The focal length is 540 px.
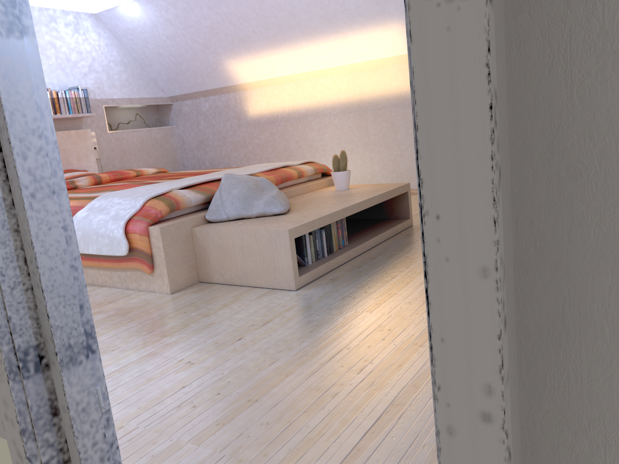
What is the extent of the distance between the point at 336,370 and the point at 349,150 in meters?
4.03

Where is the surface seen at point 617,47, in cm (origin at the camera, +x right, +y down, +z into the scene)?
(31, -19, 54)

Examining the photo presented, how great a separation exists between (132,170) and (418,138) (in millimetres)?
4850

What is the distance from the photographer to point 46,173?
1085mm

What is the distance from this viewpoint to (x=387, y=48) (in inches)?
194

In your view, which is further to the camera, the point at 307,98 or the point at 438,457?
the point at 307,98

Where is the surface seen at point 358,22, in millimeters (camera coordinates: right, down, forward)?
(434, -1870, 4785)

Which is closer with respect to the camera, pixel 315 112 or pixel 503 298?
pixel 503 298

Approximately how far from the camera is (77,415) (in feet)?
3.77

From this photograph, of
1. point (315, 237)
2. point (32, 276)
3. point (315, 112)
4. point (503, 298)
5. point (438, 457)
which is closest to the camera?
point (503, 298)

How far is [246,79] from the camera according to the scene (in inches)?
233

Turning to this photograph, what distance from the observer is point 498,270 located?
1.59 ft

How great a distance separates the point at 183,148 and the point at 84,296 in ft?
19.2

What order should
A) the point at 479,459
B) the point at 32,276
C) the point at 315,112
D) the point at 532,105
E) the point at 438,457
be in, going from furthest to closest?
the point at 315,112
the point at 32,276
the point at 438,457
the point at 532,105
the point at 479,459

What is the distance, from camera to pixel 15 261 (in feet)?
3.51

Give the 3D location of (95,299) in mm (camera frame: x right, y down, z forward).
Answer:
(-1138, 358, 2848)

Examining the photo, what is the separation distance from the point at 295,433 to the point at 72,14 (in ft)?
18.3

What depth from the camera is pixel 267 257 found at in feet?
8.68

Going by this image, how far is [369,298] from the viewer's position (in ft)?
7.77

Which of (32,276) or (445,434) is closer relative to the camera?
(445,434)

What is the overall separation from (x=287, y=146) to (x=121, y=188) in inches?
100

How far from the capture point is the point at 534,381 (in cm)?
67

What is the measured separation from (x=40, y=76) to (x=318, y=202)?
229 cm
